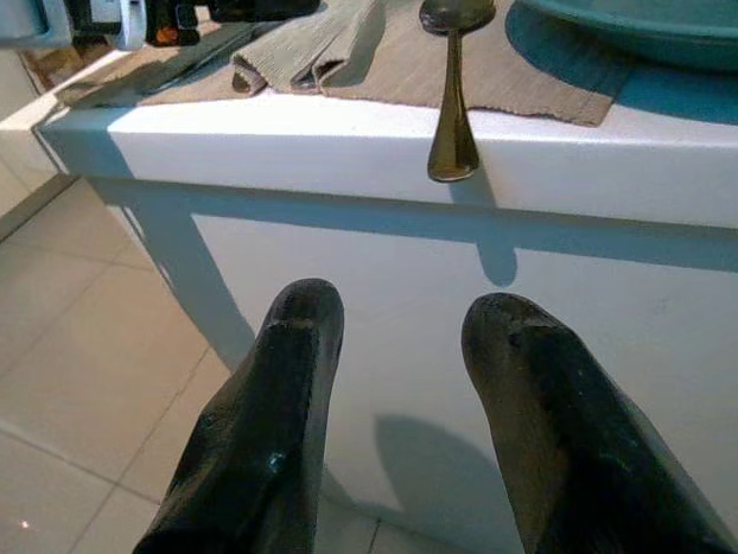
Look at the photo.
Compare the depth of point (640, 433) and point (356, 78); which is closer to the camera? Point (640, 433).
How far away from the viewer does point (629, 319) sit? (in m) 0.245 m.
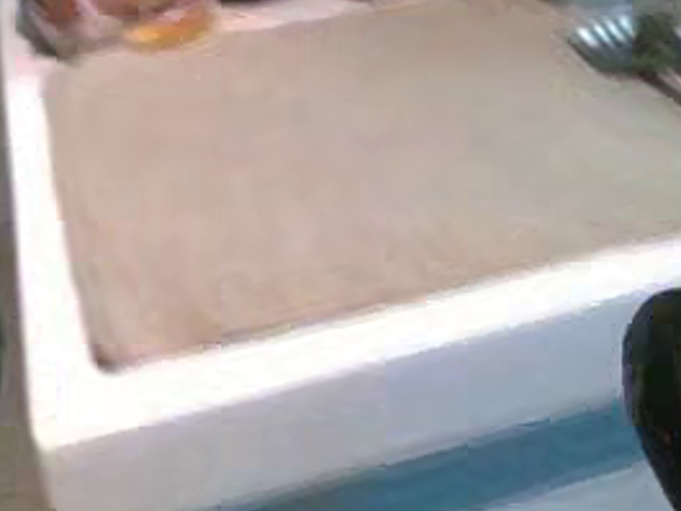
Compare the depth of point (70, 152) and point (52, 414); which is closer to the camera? Point (52, 414).
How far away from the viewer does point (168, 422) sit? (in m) 0.259 m.
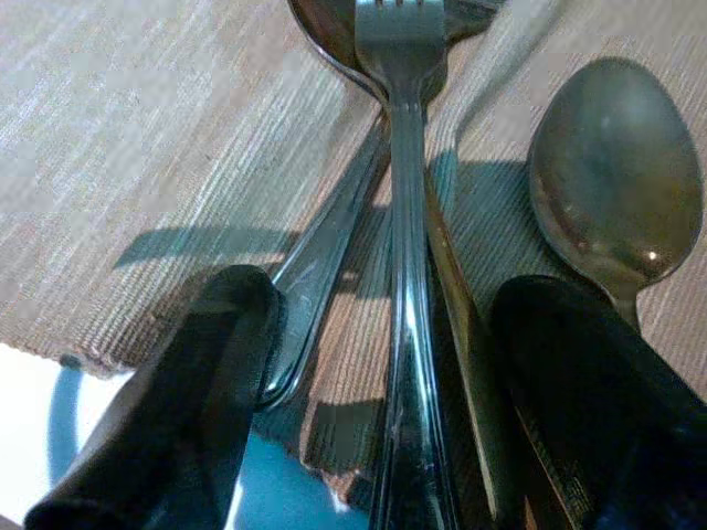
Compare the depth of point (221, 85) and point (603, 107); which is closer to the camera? Point (603, 107).
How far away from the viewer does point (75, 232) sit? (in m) 0.110 m.
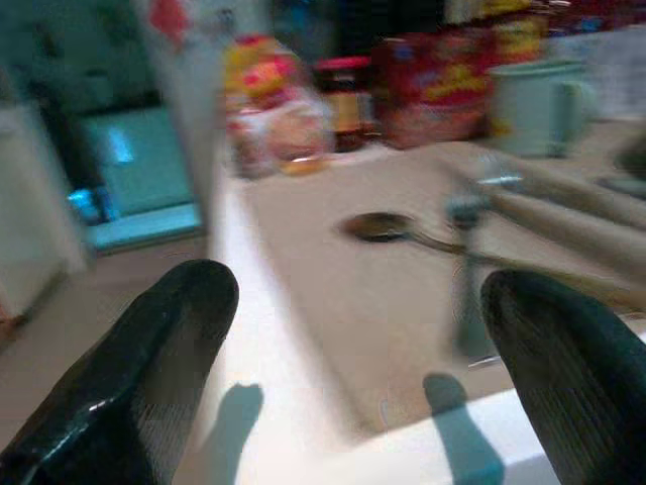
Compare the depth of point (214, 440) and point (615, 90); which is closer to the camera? Point (214, 440).
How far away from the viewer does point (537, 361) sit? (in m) 0.079 m.
